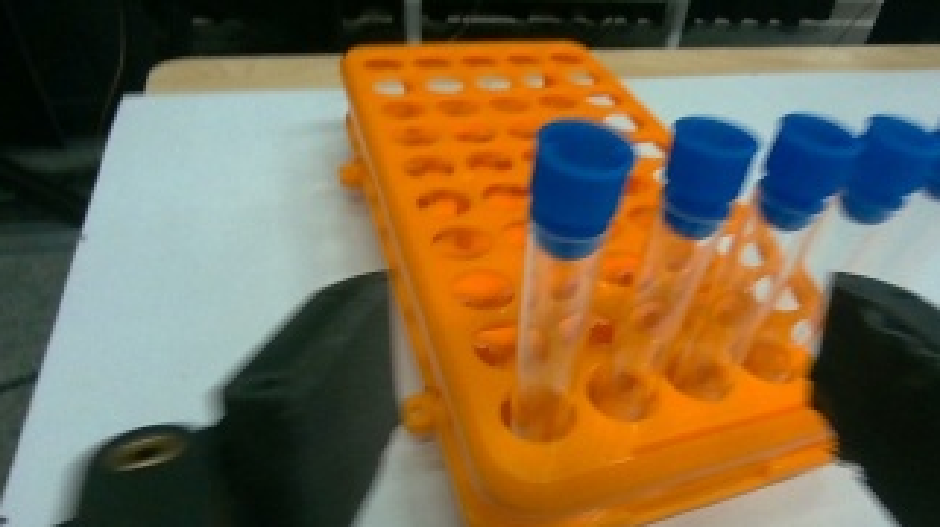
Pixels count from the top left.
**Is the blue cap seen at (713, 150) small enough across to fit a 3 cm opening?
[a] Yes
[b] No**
[a]

